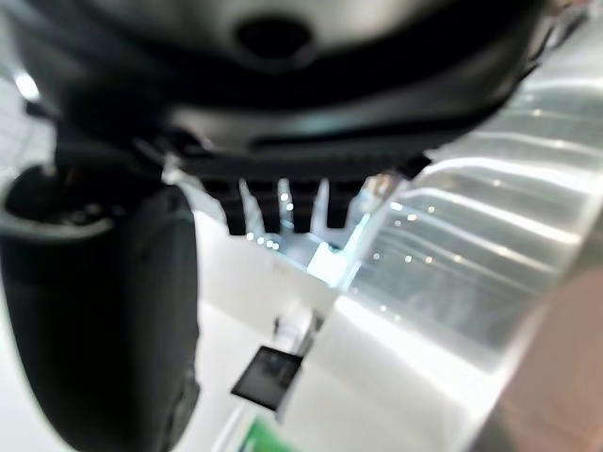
Estimate the true distance between the surface at 564,148 and the surface at 544,79. Give it in cm. No need to be exact. Don't use digits.
six centimetres
What's the z-distance of the surface at 162,318 from the camera in cm? No need to be exact. Don't use digits.
six centimetres
Give an estimate of the distance between the surface at 540,152 and the surface at 162,318. Give it in cm. No need to be exact. Don't use digits.
twenty-three centimetres
Please verify whether the lens is less than 40 centimetres from the surface at 540,152.
yep
If I'm looking through this camera, how far away is the surface at 481,374 in cm? No need to be exact. Don't use digits.
sixteen centimetres
what is distance of the surface at 544,79 to the camera
Give it in cm. No need to be exact. Don't use digits.
twenty centimetres
